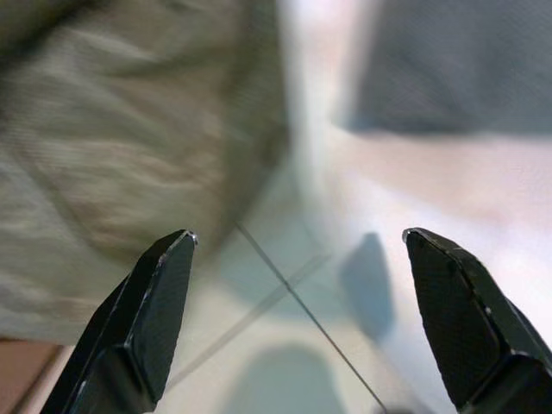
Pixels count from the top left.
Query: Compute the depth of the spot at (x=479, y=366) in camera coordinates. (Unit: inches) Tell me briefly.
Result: The spot at (x=479, y=366) sits about 2.9 inches away.
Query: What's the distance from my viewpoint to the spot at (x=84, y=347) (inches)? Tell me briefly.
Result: The camera is 2.6 inches from the spot at (x=84, y=347).
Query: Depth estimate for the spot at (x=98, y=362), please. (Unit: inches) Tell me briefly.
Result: Somewhere near 2.5 inches.
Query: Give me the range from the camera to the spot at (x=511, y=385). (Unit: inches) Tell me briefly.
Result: Close to 2.7 inches.
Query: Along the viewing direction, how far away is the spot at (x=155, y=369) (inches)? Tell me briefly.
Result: The depth is 3.1 inches.
